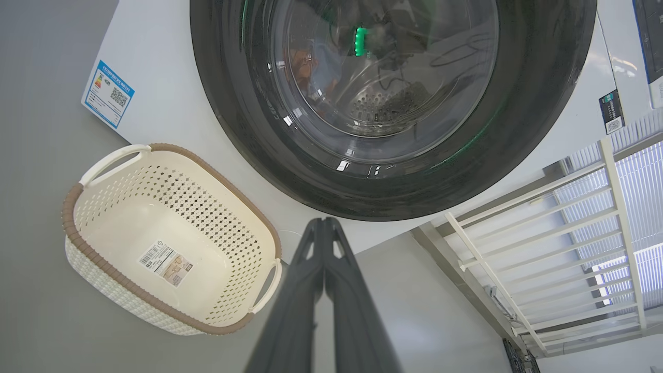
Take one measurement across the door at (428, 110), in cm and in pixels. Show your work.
Real size ≈ 44.4 cm
Endpoints: (213, 110), (561, 110)
Size in the image = 561 - 213 = 348 px
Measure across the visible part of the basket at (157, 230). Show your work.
Real size ≈ 28.6 cm
Endpoints: (86, 172), (256, 312)
Size in the image = √((256 - 86)² + (312 - 172)²) = 220 px
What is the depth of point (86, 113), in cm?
45.5
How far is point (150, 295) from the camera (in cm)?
28.3
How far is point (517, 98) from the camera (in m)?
0.294
